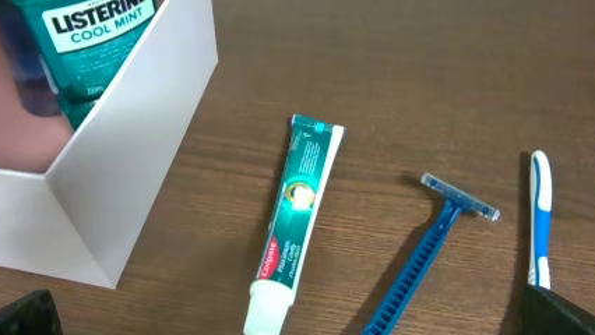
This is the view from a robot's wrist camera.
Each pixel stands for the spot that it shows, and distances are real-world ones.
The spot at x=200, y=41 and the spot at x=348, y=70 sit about 11.6 cm from each other.
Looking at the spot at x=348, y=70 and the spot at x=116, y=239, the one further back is the spot at x=348, y=70.
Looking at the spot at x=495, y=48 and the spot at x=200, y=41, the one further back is the spot at x=495, y=48.
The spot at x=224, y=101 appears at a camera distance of 31.8 cm.
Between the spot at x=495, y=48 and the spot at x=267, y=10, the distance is 19.4 cm.
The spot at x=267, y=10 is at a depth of 39.6 cm.
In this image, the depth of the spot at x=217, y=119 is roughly 30.6 cm.
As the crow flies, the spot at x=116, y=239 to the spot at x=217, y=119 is 11.6 cm.
